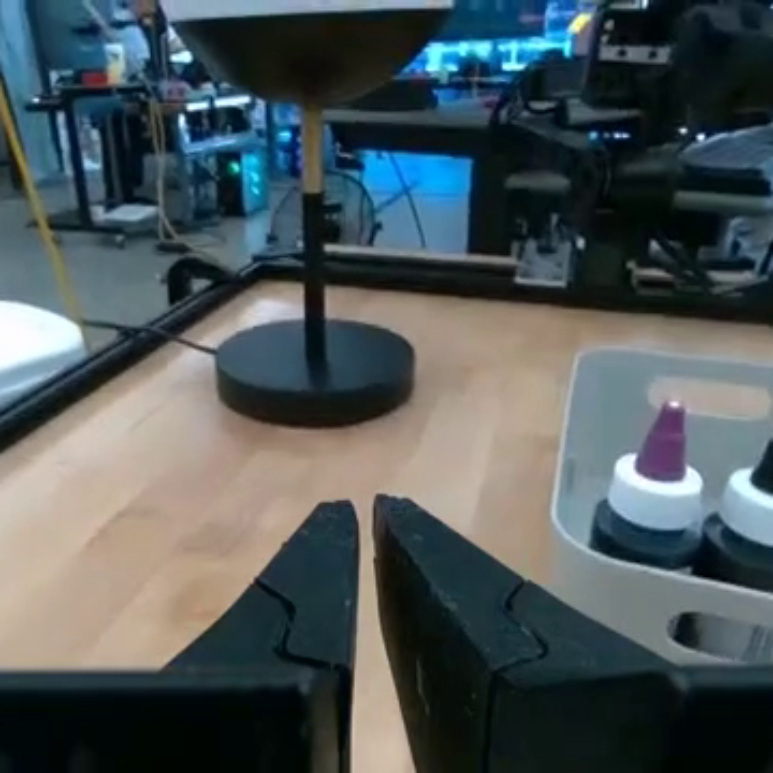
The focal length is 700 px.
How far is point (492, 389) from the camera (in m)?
0.526
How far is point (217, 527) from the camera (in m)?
0.379
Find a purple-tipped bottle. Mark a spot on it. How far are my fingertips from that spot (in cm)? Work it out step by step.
Where the fingertips would meet: pixel (357, 516), depth: about 11.0 cm
Purple-tipped bottle: pixel (647, 516), depth: about 23.3 cm
Ahead = object depth - fingertip depth = 23.3 - 11.0 = 12.3 cm
Right of the fingertips: about 10.9 cm
Down from the fingertips: about 2.2 cm
Total distance = sqrt(ahead^2 + right^2 + down^2) = sqrt(12.3^2 + 10.9^2 + 2.2^2) = 16.6 cm
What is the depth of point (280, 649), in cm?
6.1
